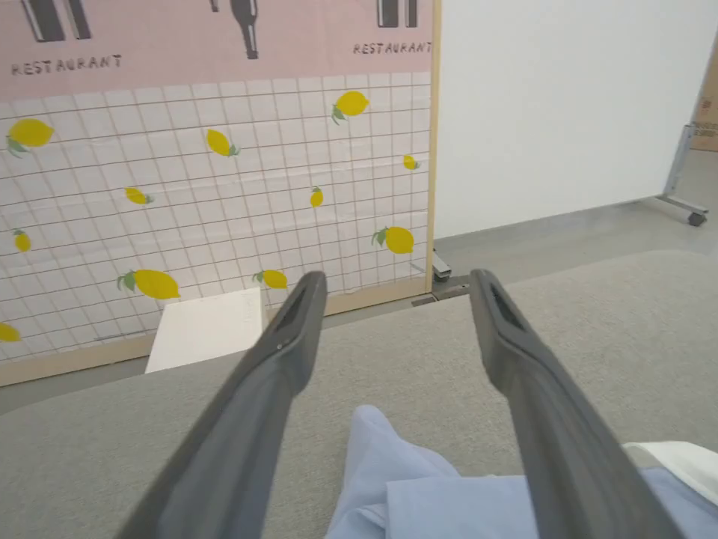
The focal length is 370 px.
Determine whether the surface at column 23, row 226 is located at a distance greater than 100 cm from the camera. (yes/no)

no

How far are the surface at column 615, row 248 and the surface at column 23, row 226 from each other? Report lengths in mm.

about 1670 mm

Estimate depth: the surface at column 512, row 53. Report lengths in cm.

about 97 cm

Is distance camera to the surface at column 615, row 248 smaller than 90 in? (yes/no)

yes

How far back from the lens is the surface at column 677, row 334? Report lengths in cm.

about 40 cm

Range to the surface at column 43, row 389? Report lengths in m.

about 0.88 m

